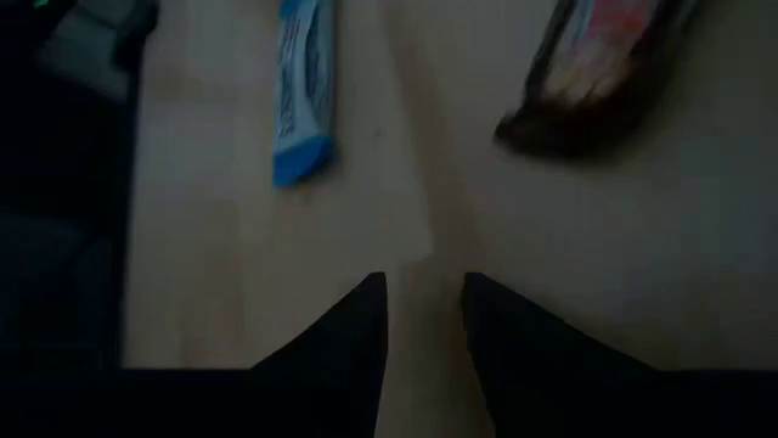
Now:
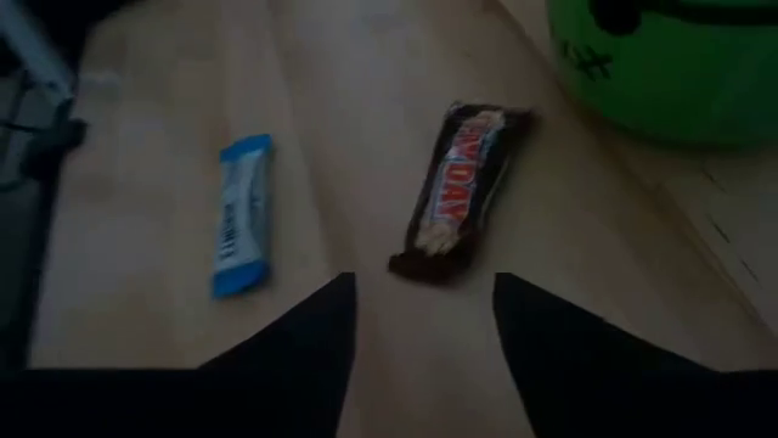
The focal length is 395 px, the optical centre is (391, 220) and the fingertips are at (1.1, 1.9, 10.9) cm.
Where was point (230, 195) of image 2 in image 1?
[287, 55]
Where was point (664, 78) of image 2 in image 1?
out of view
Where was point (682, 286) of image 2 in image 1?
out of view
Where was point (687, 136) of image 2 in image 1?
out of view
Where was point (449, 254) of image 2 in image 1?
[608, 100]
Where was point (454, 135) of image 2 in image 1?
out of view
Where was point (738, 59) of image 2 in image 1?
out of view
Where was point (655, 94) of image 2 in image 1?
out of view
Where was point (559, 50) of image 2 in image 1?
out of view
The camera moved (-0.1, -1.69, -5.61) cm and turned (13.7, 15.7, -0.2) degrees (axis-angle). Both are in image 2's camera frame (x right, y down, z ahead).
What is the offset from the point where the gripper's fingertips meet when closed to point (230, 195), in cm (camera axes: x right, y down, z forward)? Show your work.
Same point in image 1: (287, 55)
Lens distortion: small
Corrected for the turn = (287, 55) rotated by (-13.7, -15.7, 0.2) degrees = (172, 145)
Parallax in x = 172 - 230 = -58 px
Pixels from centre = 172 - 391 = -219 px
Depth = (focal length · move right - pixels from centre · move ahead) / parallax = (395 · (-0.1) - (-219) · (-5.61)) / (-58) = (-39.5 - 1228.59) / (-58) = -1268.09 / (-58) = 21.9 cm
Right of the camera = (x - centre x) · depth / focal length = (230 - 391) · 21.9 / 395 = -8.9 cm
Down from the camera = (y - centre y) · depth / focal length = (195 - 220) · 21.9 / 395 = -1.4 cm
Offset = (right, down, depth) - fingertips = (-8.9, -1.4, 21.9) - (1.1, 1.9, 10.9) = (-10.0, -3.3, 11.0) cm
Between the fingers? no
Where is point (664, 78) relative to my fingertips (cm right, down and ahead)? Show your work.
Same point in image 1: out of view, so can't triangulate
Depth by eye ≈ 12.9 cm
Right of the camera = (x - centre x) · depth / focal length = (664 - 391) · 12.9 / 395 = 8.9 cm
Down from the camera = (y - centre y) · depth / focal length = (78 - 220) · 12.9 / 395 = -4.6 cm
Offset = (right, down, depth) - fingertips = (8.9, -4.6, 12.9) - (1.1, 1.9, 10.9) = (7.8, -6.5, 2.0) cm
Between the fingers? no
